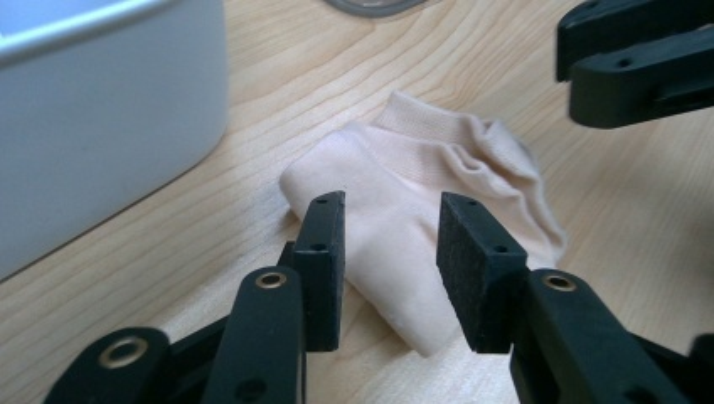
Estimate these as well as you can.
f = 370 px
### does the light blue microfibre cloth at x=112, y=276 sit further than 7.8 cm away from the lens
I can't find the light blue microfibre cloth in this picture.

### Assess if the surface at x=305, y=241 is at a larger distance from the camera than the surface at x=278, y=46.
No.

### If I'm looking through this camera, how far away is the surface at x=627, y=212? Reply in plain English.
The camera is 19.3 cm from the surface at x=627, y=212.

